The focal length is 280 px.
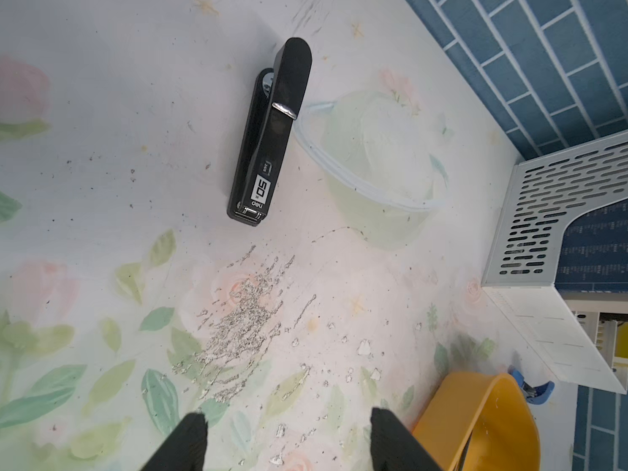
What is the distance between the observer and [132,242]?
211 mm

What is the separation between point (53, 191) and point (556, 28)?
2.104ft

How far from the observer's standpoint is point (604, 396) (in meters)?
0.66

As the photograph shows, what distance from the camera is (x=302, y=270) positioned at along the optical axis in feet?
0.96

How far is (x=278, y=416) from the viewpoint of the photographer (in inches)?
10.36

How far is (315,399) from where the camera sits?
28.7cm

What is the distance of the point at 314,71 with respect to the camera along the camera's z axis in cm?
33.1

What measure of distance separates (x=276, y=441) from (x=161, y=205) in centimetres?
22.8

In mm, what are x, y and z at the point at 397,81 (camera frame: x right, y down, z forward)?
(112, -197, 413)

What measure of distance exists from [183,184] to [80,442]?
193 mm

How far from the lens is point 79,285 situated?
0.19 meters

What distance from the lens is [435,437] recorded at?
322 millimetres

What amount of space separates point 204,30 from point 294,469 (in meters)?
0.40

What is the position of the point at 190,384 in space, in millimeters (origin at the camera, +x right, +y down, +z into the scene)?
(-103, 116, 224)

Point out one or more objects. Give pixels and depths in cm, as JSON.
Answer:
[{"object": "blue book", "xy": [624, 241], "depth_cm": 49.6}, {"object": "black stapler", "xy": [270, 132], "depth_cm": 23.9}]

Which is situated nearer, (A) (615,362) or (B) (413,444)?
(B) (413,444)

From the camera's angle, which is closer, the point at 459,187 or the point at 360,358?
the point at 360,358

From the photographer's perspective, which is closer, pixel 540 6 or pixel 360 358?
pixel 360 358
